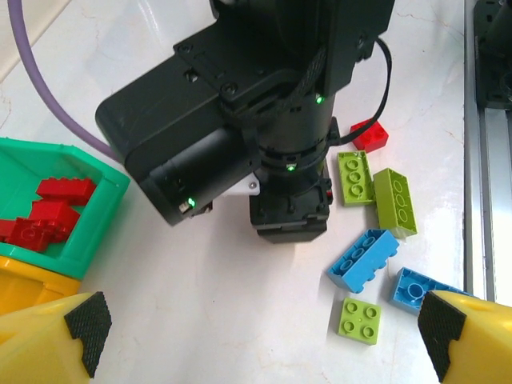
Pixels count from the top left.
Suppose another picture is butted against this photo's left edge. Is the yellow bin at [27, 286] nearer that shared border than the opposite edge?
yes
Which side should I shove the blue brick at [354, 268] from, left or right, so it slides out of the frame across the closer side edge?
left
